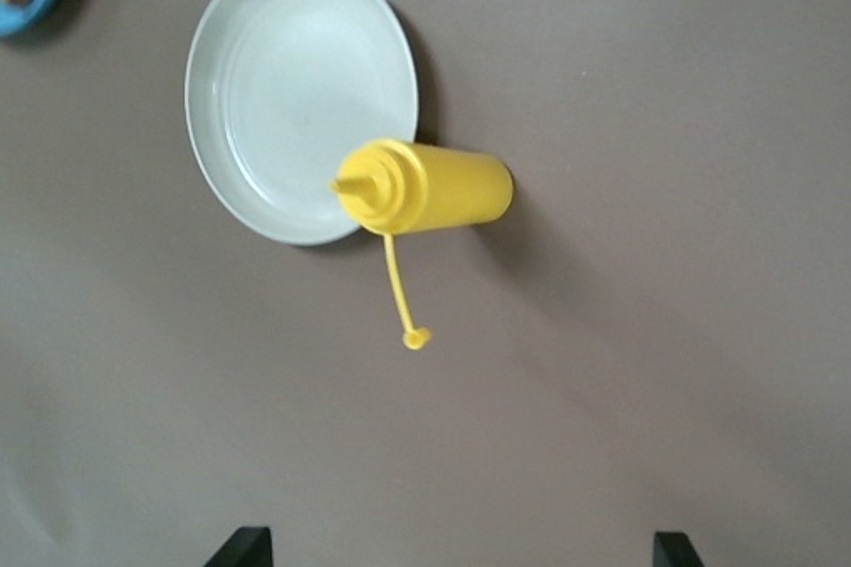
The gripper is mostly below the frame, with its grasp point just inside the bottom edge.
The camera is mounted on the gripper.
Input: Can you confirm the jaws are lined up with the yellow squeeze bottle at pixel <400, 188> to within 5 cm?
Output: No.
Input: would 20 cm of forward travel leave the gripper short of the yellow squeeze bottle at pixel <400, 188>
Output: No.
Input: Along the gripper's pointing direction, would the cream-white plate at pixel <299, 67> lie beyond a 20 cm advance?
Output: Yes.
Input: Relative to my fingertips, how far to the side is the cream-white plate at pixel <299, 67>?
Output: Left 14.1 cm.
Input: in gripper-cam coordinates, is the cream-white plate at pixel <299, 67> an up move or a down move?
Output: Up.
